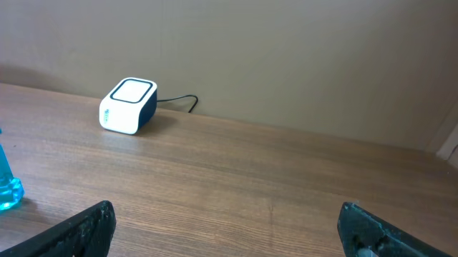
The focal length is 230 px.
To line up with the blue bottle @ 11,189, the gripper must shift left.
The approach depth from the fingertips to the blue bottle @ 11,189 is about 15.2 centimetres.
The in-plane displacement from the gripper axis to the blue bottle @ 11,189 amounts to 26.6 centimetres left and 11.6 centimetres down.
